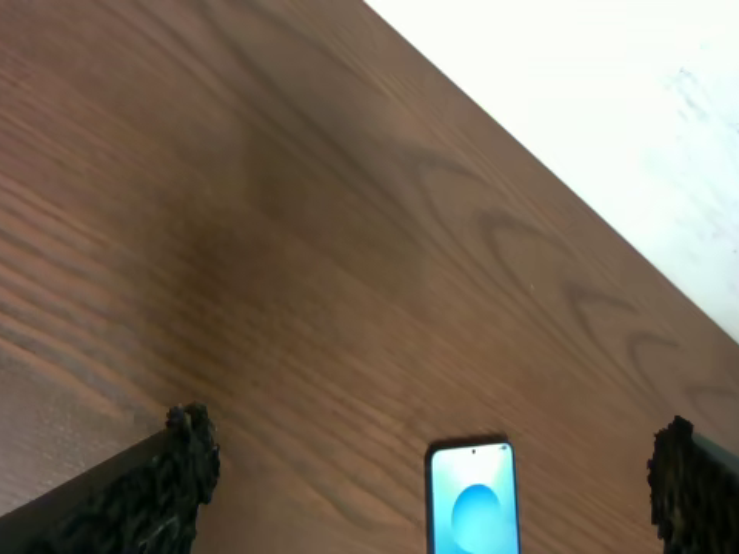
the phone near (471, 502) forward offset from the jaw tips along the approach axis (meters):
0.176
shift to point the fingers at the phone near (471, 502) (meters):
right: 0.028, down: 0.226
